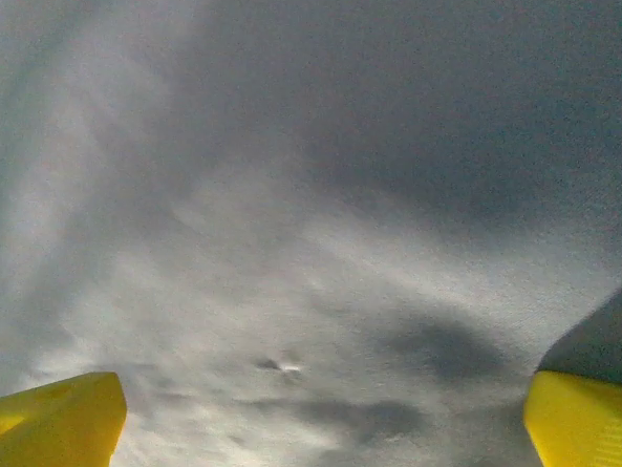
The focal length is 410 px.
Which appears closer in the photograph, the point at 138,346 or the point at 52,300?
the point at 138,346

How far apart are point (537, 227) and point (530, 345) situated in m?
0.027

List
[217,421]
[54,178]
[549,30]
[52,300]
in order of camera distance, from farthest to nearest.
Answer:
[52,300] → [54,178] → [217,421] → [549,30]

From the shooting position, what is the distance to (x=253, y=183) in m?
0.121

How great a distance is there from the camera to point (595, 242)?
0.262ft

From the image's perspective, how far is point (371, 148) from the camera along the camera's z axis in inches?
3.94

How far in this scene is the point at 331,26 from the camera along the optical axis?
0.326 feet

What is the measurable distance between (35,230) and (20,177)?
0.024 m

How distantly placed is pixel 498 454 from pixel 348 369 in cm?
4.3

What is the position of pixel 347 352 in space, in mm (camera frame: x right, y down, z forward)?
(10, 33, 115)

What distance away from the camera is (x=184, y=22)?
0.122 metres

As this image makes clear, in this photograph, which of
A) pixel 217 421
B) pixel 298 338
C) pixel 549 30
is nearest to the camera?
pixel 549 30

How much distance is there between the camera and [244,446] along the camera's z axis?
14.6cm

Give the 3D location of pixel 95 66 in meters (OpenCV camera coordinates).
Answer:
(-0.076, -0.059, 0.146)

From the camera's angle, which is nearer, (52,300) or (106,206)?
(106,206)

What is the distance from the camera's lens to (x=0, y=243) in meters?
0.211

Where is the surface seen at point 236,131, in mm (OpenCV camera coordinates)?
(-22, -29, 120)

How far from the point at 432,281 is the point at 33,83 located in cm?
17.3

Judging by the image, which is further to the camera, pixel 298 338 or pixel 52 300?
pixel 52 300

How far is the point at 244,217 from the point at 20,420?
2.83 inches

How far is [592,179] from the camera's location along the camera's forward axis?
7.8 centimetres

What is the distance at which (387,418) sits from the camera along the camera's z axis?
0.113m

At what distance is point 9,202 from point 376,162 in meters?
0.186
